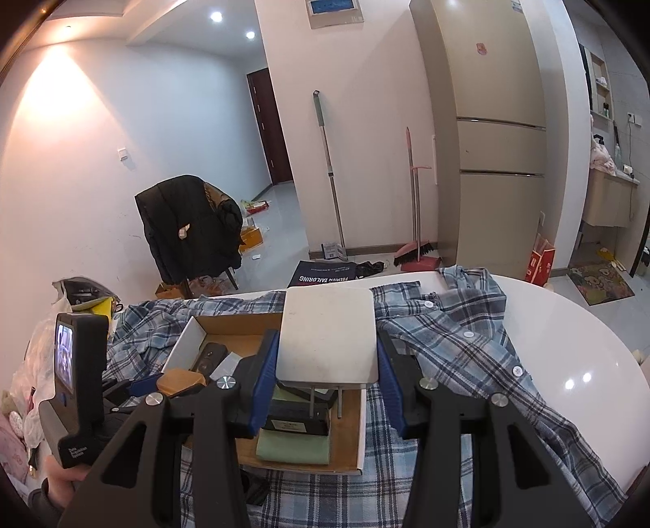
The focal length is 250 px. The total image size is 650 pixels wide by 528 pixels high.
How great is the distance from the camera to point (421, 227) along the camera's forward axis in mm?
1610

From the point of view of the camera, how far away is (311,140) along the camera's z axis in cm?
142.6

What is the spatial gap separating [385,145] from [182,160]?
1.995m

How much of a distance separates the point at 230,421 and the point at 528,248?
62.90 inches

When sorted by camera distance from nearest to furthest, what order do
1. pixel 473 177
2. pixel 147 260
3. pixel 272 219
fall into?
pixel 473 177, pixel 147 260, pixel 272 219

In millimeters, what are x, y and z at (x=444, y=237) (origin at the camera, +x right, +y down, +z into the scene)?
(757, -214, 1429)

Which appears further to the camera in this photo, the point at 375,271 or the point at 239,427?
the point at 375,271

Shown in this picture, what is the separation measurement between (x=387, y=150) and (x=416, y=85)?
0.480 m

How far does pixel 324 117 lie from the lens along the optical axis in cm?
133.3

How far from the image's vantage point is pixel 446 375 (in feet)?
0.668

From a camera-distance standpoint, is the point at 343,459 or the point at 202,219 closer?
the point at 343,459

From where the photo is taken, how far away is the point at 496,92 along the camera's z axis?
2.237 feet

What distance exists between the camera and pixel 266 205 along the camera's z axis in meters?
3.250

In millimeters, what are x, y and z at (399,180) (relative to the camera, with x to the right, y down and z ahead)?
(486, -582, 1474)

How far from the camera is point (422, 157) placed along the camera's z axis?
136.2 centimetres

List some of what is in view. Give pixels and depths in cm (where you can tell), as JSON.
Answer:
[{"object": "round white table", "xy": [569, 345]}, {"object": "box", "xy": [189, 339], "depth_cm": 30.8}, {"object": "fridge", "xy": [492, 134], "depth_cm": 80.9}, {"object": "white square adapter", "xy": [328, 333], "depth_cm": 11.3}, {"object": "black jacket", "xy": [191, 219], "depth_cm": 129.2}, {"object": "amber case", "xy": [181, 381], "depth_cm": 23.3}]

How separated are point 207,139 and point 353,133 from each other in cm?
205.6

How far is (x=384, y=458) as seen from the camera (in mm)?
175
